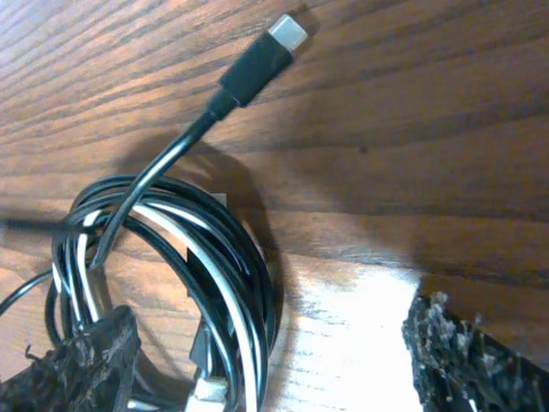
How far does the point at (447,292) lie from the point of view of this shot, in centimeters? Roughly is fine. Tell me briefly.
I'd estimate 9 cm.

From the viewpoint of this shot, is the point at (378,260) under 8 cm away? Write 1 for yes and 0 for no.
0

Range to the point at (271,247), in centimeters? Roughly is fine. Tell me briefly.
The point at (271,247) sits about 12 cm away.

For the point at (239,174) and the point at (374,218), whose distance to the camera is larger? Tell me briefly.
The point at (239,174) is the farther one.

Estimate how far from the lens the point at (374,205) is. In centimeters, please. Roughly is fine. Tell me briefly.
10 cm.

